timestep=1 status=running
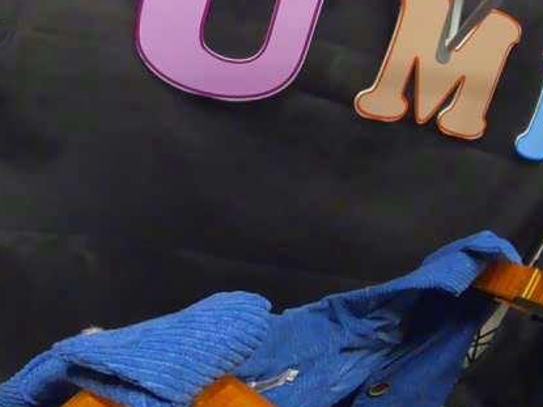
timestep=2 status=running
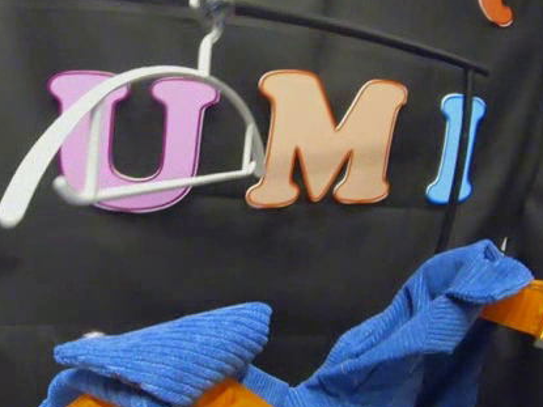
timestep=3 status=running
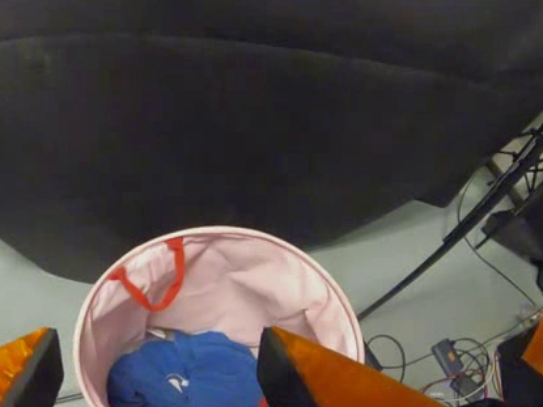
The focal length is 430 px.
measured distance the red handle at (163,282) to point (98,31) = 40.6 cm
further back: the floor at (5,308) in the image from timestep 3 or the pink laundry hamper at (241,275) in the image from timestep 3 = the floor
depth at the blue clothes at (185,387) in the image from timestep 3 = 68.5 cm
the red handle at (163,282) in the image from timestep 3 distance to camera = 57.9 cm
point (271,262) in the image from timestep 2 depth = 85.6 cm
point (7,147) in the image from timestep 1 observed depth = 52.2 cm
